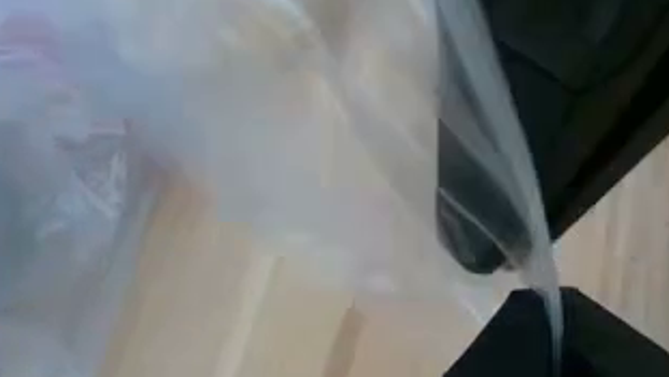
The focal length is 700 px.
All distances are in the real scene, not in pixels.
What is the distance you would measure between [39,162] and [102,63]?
58 millimetres

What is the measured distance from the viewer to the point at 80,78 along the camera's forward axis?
1.030ft

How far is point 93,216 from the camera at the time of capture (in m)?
0.317

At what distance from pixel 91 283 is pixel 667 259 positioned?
0.235 metres

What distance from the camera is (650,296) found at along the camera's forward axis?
0.240 m

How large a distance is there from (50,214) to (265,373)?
0.105m

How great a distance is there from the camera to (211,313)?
29.6 centimetres

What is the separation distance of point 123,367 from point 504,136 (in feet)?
0.783

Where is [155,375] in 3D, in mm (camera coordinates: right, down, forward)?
(-69, 74, 291)

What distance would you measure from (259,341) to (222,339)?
1.6 centimetres

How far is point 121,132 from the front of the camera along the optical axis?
33.4 centimetres

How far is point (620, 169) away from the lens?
10.7 cm

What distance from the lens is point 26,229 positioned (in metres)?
0.281

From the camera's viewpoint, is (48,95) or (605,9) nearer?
(605,9)

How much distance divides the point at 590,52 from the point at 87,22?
0.897ft

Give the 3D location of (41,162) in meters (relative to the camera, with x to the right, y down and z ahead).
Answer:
(-0.109, -0.010, 0.291)

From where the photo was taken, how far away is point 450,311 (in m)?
0.262

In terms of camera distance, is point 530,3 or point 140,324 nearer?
point 530,3

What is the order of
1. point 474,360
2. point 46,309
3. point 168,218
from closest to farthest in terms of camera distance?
point 474,360 < point 46,309 < point 168,218

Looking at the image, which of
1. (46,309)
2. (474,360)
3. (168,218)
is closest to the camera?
(474,360)

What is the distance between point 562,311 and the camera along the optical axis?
0.088 metres

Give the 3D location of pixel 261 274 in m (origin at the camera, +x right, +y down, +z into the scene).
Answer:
(-0.029, 0.036, 0.298)
